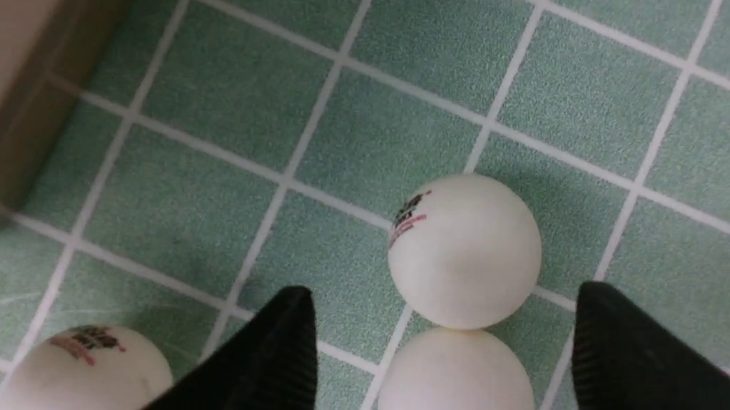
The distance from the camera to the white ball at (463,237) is 16 cm.
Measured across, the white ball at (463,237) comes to 4 cm.
